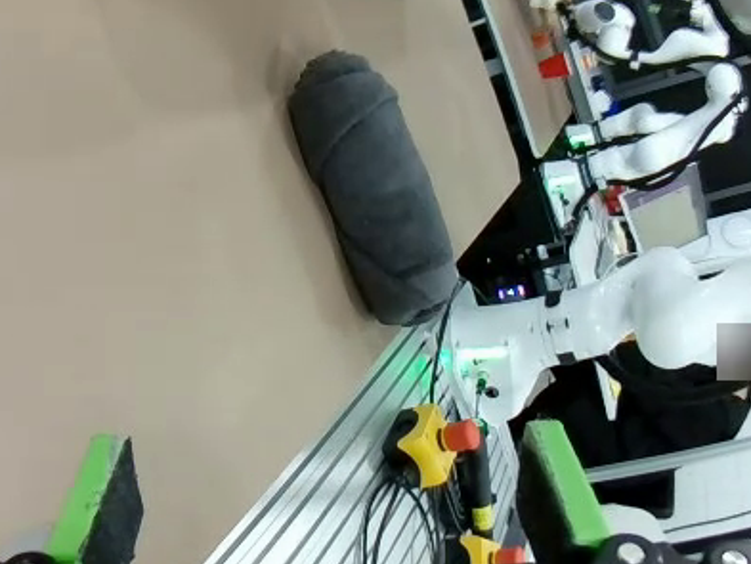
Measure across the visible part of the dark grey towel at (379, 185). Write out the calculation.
Real size ≈ 8.0 cm
Opposite edges: (326, 206), (426, 167)
Size in pixels = √((426 - 326)² + (206 - 167)²) = 107 px
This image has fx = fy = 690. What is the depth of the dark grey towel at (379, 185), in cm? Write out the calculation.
Depth = focal length × real size / size in pixels = 690 × 8.0 / 107 = 51.6 cm
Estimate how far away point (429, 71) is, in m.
0.830
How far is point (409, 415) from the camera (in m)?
0.842
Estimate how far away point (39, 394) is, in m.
0.270
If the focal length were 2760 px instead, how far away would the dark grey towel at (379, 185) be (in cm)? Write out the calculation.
Depth = focal length × real size / size in pixels = 2760 × 8.0 / 107 = 206.4 cm
